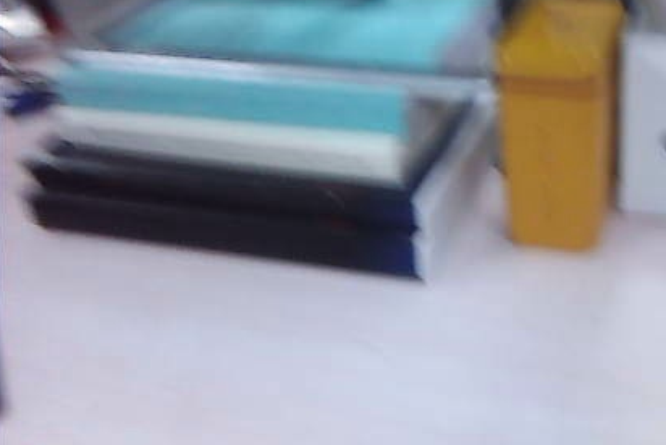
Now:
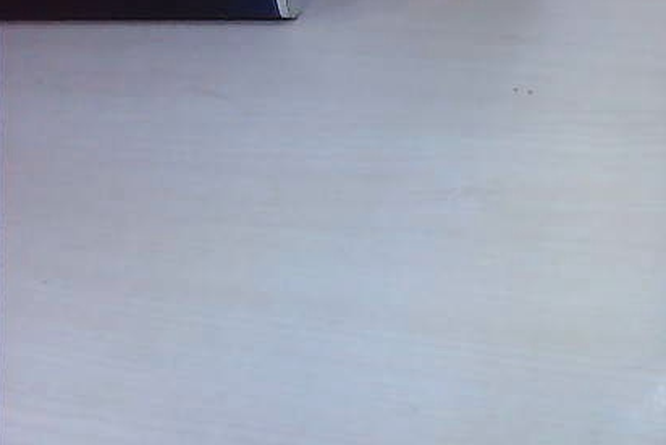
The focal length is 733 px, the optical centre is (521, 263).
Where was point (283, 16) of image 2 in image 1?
[421, 279]
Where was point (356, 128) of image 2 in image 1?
[476, 391]
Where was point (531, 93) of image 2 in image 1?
[611, 373]
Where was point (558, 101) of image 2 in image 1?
[632, 384]
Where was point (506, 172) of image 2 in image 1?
out of view
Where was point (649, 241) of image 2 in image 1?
out of view
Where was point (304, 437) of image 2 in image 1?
out of view
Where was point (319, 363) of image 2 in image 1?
out of view
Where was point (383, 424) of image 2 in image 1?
out of view
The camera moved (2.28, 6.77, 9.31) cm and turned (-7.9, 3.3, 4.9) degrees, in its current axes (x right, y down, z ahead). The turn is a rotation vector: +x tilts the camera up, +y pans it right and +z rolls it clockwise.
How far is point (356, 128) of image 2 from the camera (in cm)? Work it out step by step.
In image 1: (476, 391)
Lens distortion: small
Corrected for the turn = (476, 391) rotated by (7.9, -3.3, -4.9) degrees = (441, 294)
Parallax in y = 294 − 128 = 166 px
Pixels from centre = 294 − 263 = 31 px
Depth = (focal length × move down − pixels from centre × move ahead) ÷ parallax = (733 × 6.77 − 31 × 9.31) ÷ 166 = (4962.41 − 288.61) ÷ 166 = 4673.8 ÷ 166 = 28.2 cm
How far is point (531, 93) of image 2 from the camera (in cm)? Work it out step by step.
In image 1: (611, 373)
Lens distortion: small
Corrected for the turn = (611, 373) rotated by (7.9, -3.3, -4.9) degrees = (572, 265)
Parallax in y = 265 − 93 = 172 px
Pixels from centre = 265 − 263 = 2 px
Depth = (focal length × move down − pixels from centre × move ahead) ÷ parallax = (733 × 6.77 − 2 × 9.31) ÷ 172 = (4962.41 − 18.62) ÷ 172 = 4943.79 ÷ 172 = 28.7 cm
